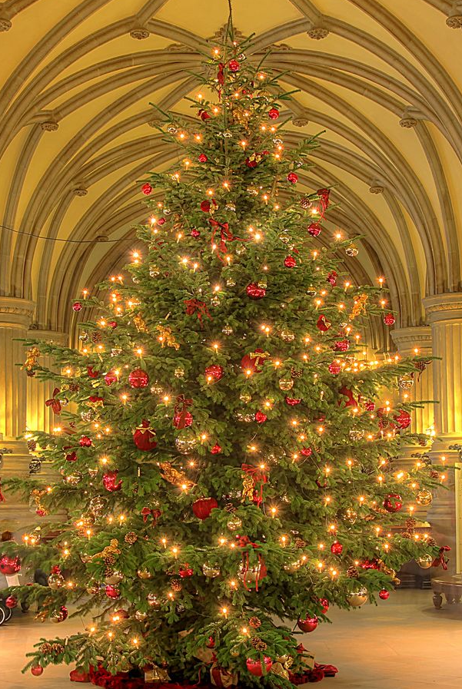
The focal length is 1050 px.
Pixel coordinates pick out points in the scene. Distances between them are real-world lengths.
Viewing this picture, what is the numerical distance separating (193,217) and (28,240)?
11.7 m

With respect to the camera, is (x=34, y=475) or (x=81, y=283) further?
(x=81, y=283)

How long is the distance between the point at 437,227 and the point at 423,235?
293 millimetres

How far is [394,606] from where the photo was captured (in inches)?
525

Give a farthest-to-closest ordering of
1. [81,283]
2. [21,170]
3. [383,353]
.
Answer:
[81,283], [21,170], [383,353]

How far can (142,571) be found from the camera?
6.94 meters

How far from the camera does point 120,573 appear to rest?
679cm

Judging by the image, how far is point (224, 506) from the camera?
739cm

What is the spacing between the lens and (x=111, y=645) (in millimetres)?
7283

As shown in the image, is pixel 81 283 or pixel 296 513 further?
pixel 81 283

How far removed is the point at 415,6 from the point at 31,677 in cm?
1021

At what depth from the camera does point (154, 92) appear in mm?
18541

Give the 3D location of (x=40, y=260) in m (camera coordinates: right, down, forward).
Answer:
(-3.89, -1.72, 21.47)

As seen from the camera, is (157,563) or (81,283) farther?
(81,283)

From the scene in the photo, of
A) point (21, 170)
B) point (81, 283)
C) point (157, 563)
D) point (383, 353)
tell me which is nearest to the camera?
point (157, 563)

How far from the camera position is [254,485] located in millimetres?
7123

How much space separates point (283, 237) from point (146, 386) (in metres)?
1.44

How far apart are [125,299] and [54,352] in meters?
0.74

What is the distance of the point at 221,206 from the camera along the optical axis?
777cm

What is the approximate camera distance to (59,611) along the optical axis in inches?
289

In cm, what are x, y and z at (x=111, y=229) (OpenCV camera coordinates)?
(-281, -270, 2470)

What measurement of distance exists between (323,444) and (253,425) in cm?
56

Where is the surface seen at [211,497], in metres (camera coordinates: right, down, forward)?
(-0.14, 1.08, 7.40)
